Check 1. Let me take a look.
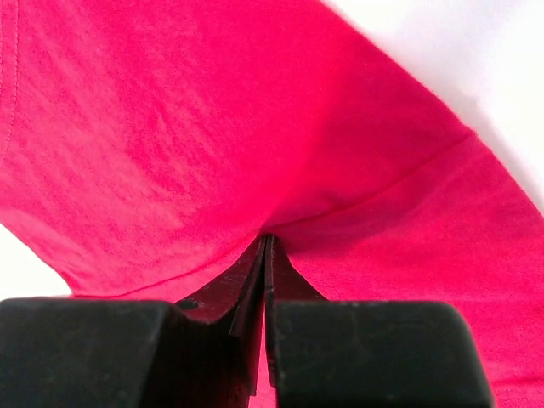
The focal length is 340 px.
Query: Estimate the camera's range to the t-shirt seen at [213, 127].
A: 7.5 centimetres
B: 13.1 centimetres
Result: B
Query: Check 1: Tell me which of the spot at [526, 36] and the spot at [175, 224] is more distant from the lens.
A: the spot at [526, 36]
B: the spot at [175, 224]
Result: B
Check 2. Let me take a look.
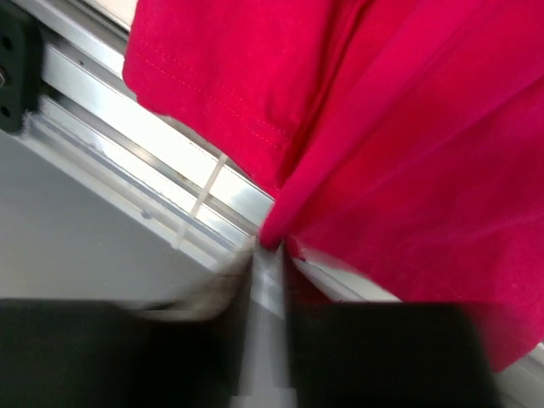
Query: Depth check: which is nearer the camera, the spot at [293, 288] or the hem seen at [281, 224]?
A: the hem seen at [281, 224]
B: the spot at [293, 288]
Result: B
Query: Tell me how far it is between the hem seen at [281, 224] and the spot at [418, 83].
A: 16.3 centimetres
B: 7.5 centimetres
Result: B
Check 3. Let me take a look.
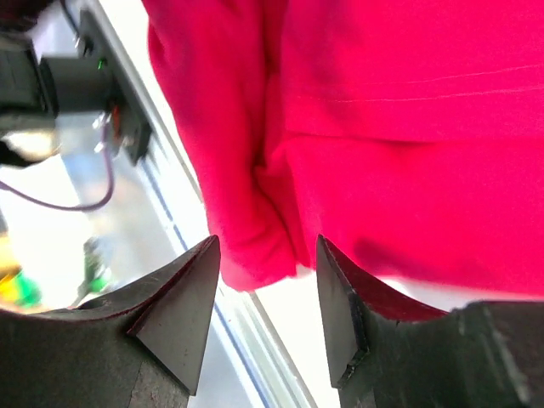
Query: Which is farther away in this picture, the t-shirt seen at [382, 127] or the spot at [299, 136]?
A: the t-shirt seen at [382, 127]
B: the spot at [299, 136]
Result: B
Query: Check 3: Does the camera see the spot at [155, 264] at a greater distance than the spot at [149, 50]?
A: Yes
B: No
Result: A
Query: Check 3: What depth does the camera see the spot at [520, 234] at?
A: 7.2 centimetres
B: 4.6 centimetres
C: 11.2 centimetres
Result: C
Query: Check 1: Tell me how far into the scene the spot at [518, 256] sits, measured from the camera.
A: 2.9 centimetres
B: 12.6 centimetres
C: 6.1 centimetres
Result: B
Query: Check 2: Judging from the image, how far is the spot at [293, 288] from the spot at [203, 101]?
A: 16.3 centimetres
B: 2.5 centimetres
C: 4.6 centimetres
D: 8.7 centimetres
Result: D
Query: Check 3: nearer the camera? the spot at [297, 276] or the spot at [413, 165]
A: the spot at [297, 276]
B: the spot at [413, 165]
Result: B
